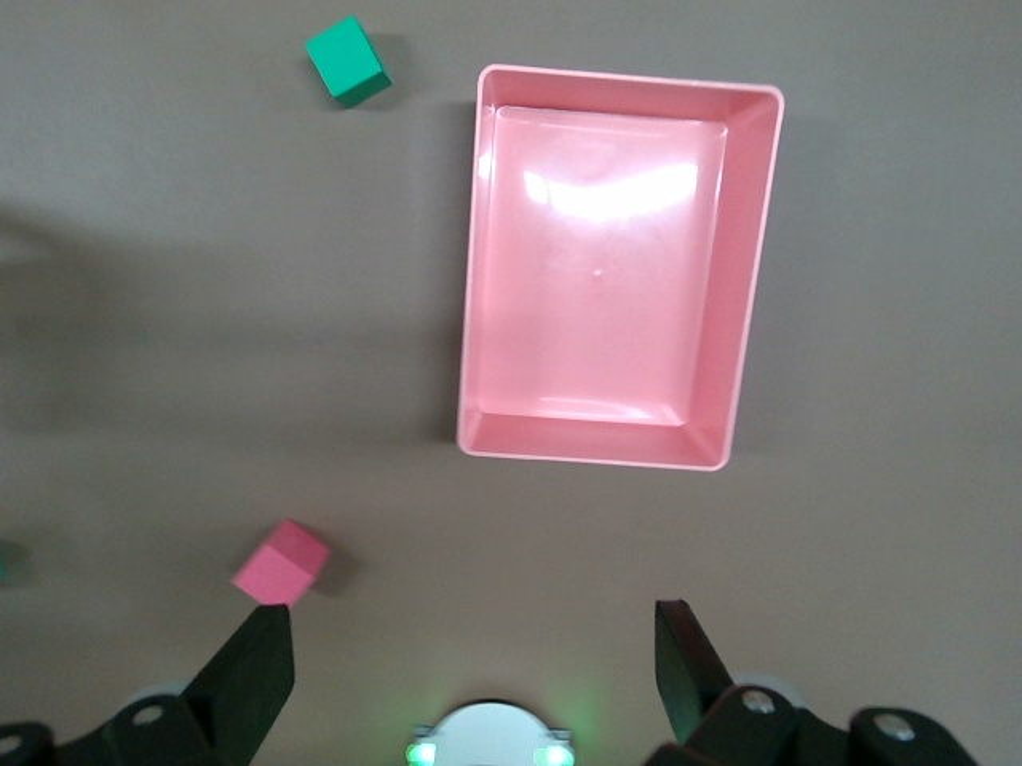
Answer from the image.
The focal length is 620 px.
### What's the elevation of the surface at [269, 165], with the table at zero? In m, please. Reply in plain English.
Measured up from the table, the surface at [269, 165] is at 0.000 m.

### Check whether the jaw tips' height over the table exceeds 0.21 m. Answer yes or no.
yes

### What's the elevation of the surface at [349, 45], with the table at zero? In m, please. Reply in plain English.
The surface at [349, 45] is 0.051 m above the table.

